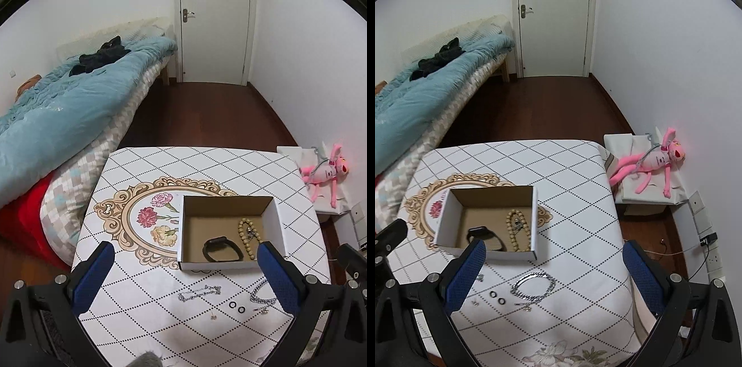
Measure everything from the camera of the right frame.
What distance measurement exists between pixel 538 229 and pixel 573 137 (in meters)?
0.990

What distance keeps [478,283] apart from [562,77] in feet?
7.780

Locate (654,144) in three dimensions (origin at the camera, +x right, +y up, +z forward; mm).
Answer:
(501, 209, 797)

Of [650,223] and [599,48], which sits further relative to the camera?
[599,48]

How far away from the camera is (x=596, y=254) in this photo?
12.21 inches

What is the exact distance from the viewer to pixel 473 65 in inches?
34.82

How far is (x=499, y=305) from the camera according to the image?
0.242 meters

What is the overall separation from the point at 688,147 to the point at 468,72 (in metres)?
1.292

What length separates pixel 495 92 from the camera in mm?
1710

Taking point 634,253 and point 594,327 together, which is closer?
point 634,253

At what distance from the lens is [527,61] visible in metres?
1.803

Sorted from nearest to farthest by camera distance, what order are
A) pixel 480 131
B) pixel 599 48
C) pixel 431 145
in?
pixel 431 145 → pixel 480 131 → pixel 599 48

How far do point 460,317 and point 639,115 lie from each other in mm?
1331

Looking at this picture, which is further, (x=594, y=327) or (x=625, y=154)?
(x=625, y=154)

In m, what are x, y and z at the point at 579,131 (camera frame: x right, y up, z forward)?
(0.157, 0.394, 1.272)

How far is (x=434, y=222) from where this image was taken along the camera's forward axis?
1.082ft

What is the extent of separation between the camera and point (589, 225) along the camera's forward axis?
34.6 centimetres

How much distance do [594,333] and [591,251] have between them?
164 millimetres

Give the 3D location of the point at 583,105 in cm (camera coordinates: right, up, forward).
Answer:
(23.3, 73.7, 152.4)

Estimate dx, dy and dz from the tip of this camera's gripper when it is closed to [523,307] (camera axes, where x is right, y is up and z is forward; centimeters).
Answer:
(-5.9, -17.4, 11.8)

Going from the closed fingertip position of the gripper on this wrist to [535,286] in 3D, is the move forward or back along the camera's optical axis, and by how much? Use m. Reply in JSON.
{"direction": "forward", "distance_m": 0.143}

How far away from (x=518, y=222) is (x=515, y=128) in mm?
1091

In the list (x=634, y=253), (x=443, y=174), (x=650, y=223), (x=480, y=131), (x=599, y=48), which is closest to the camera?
(x=634, y=253)

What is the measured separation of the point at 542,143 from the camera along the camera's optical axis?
491mm

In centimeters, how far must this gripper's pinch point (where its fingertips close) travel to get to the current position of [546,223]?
22.5

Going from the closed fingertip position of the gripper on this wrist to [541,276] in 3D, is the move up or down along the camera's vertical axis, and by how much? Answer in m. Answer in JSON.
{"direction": "down", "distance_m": 0.125}

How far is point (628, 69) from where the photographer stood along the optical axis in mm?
1048
